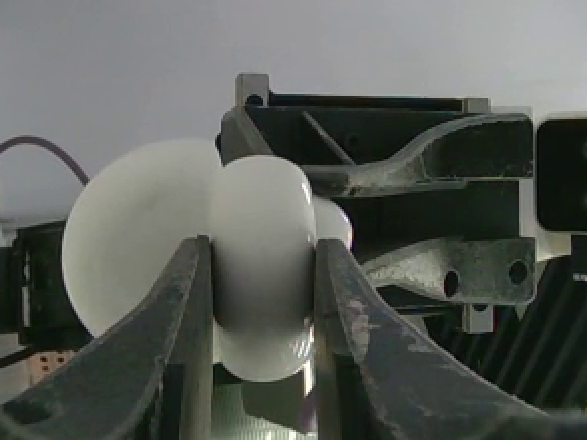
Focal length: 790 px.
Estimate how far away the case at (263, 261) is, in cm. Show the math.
Real size ~ 4.2 cm
Edge pixels: (263, 155), (263, 380)
Size in the image = 380 - 155 = 225 px
Distance from the camera = focal length * real size / size in the image = 790 * 4.2 / 225 = 14.7 cm
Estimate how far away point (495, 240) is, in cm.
25.3
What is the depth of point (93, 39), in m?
0.805
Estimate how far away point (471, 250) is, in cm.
24.1
